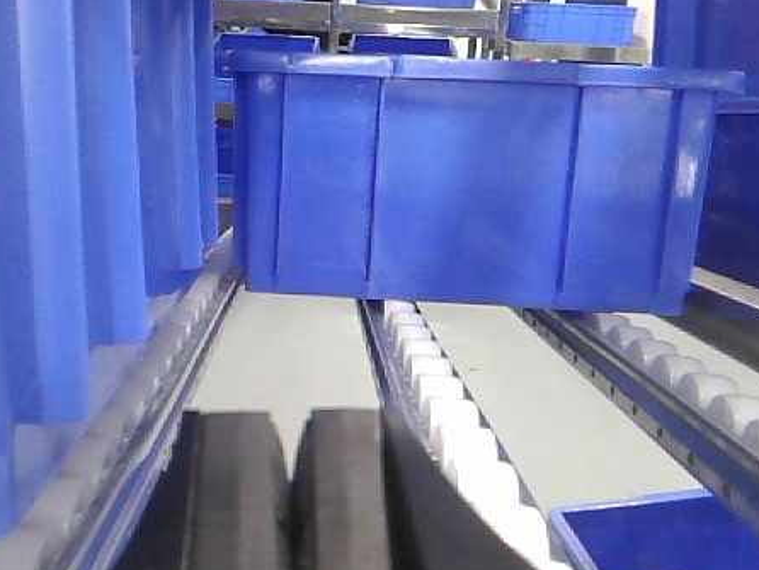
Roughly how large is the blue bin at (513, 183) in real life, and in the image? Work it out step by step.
Real size ~ 32.6 cm
Edges: (235, 169), (702, 193)
Apparent size = sqrt((702 - 235)**2 + (193 - 169)**2) = 468 px
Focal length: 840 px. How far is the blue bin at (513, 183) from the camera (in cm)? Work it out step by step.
Depth = focal length * real size / apparent size = 840 * 32.6 / 468 = 58.5 cm
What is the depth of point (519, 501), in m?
0.33
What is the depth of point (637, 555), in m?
1.07
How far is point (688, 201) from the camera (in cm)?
58.5
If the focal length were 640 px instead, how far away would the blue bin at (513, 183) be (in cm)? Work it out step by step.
Depth = focal length * real size / apparent size = 640 * 32.6 / 468 = 44.6 cm
